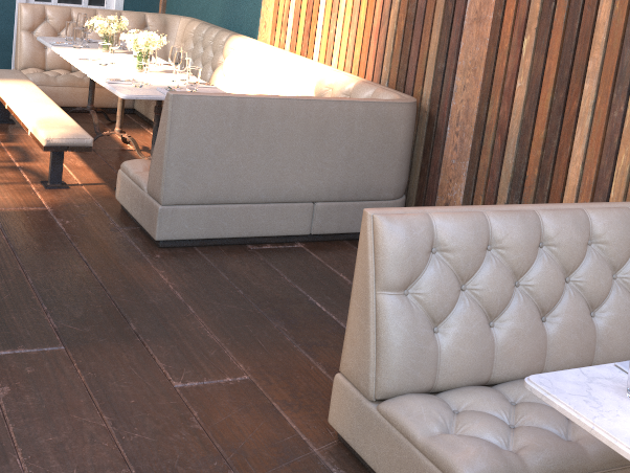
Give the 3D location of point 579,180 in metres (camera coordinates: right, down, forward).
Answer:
(1.31, -0.28, 4.67)

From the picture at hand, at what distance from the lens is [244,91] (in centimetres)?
736

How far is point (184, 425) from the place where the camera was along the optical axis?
11.0ft

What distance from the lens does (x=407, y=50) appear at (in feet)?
19.2

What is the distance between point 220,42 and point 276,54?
3.44 ft

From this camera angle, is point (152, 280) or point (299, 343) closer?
point (299, 343)

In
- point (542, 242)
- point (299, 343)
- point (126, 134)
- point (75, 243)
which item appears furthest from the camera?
point (126, 134)

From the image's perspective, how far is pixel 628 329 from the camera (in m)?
3.62

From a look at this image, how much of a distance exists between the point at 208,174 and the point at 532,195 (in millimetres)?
1722

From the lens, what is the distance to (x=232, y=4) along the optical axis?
8.32 meters

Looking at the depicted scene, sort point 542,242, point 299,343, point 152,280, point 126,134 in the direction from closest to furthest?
point 542,242 → point 299,343 → point 152,280 → point 126,134

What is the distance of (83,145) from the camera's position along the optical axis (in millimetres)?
5582

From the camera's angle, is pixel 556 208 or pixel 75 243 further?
pixel 75 243

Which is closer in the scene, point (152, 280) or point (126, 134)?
point (152, 280)

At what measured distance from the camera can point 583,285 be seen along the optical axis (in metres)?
3.52

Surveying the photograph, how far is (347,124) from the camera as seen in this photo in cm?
531

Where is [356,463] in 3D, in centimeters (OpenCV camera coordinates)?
(14, 76, 330)

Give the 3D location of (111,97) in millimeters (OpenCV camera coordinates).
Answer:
(-1803, -1219, 8055)

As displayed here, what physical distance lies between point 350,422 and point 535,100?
234 cm

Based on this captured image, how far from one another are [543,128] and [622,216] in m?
1.32

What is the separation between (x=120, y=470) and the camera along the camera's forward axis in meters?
3.05

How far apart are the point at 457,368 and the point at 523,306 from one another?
13.6 inches

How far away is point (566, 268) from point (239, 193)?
2140 millimetres
